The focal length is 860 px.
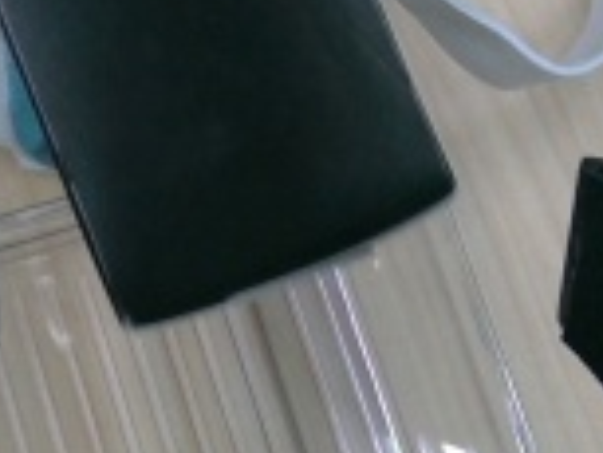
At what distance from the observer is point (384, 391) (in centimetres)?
28.3

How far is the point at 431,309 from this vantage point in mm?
292

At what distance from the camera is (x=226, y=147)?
107 mm

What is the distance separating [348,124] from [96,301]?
0.556 feet

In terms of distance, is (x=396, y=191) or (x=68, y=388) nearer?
(x=396, y=191)

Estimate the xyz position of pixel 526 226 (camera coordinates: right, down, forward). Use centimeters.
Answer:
(7.7, -0.1, 30.8)

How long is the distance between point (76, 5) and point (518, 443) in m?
0.234

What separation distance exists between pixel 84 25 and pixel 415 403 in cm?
20.8

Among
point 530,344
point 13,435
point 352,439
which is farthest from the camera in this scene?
point 530,344

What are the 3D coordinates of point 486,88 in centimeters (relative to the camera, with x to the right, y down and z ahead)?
(6.5, -5.0, 31.3)

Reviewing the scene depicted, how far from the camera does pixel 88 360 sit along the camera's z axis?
25.6 centimetres

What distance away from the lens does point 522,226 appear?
1.010ft

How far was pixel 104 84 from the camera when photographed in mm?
105

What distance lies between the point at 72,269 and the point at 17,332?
0.081ft

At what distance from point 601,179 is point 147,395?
0.189 metres

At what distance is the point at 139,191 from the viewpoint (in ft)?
0.344

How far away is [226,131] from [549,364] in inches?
8.79

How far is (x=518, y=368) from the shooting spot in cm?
29.9

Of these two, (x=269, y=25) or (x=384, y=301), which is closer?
(x=269, y=25)

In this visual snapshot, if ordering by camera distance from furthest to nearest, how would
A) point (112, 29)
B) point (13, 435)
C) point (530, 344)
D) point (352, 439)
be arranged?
point (530, 344) > point (352, 439) > point (13, 435) > point (112, 29)

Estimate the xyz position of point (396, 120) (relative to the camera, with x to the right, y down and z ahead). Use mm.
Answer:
(12, -14, 111)

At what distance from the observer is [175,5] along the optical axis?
107 mm
